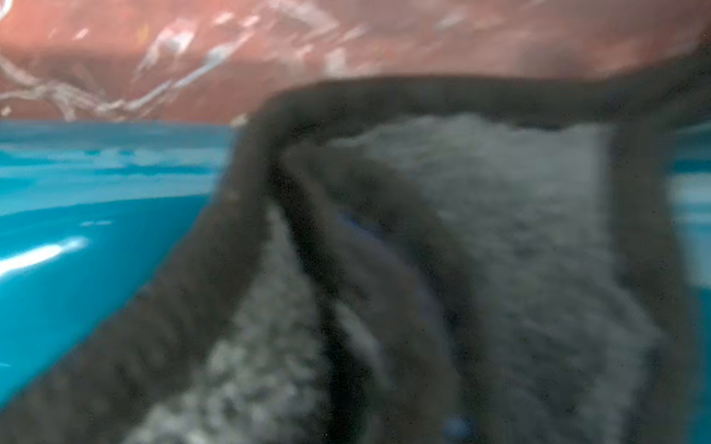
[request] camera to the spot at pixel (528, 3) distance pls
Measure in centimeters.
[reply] approx. 11.0 centimeters
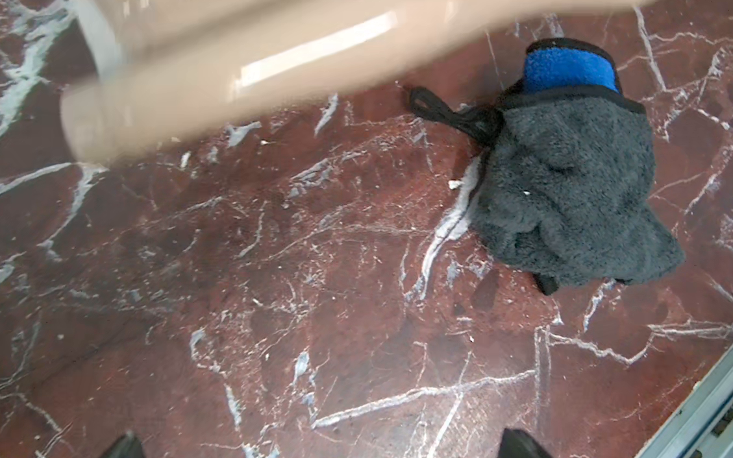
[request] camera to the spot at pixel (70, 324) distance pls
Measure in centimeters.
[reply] approx. 23.6 centimeters
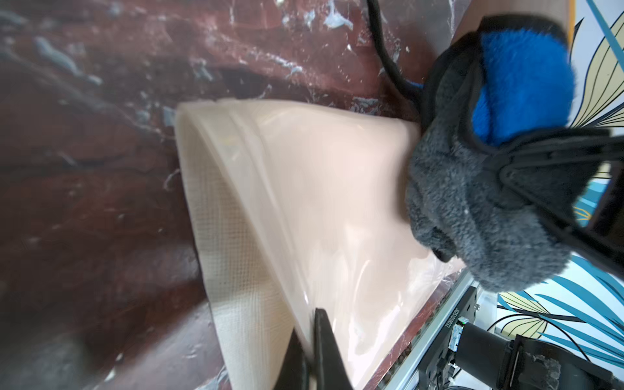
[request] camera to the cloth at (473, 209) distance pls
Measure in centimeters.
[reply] approx. 11.9 centimeters
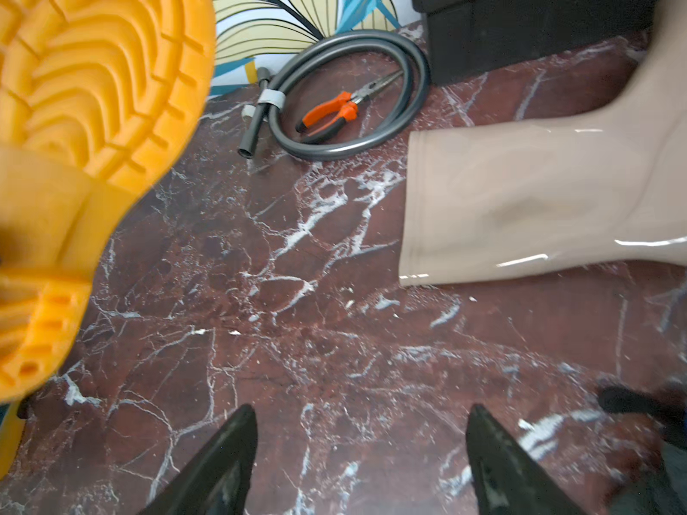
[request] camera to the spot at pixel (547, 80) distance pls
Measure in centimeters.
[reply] approx. 32.4 centimeters
